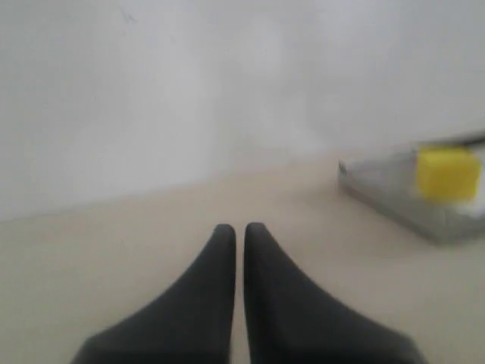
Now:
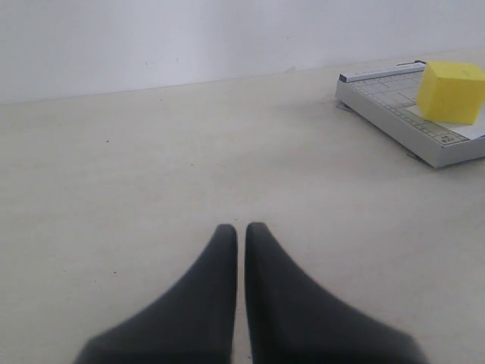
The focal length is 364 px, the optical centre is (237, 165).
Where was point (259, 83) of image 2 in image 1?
[265, 177]
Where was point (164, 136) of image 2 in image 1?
[178, 238]
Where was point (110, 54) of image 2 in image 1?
[126, 165]
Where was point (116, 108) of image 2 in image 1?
[132, 214]
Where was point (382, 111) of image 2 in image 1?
[384, 195]
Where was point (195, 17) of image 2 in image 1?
[201, 126]
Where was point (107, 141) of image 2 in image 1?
[125, 248]
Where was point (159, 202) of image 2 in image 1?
hidden
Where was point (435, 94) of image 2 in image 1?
[430, 177]
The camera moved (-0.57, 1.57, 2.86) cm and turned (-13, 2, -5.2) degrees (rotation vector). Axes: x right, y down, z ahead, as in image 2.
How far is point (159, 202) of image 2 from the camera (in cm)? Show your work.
Match in image 1: hidden, so can't triangulate
Depth by eye ~ 40.2 cm
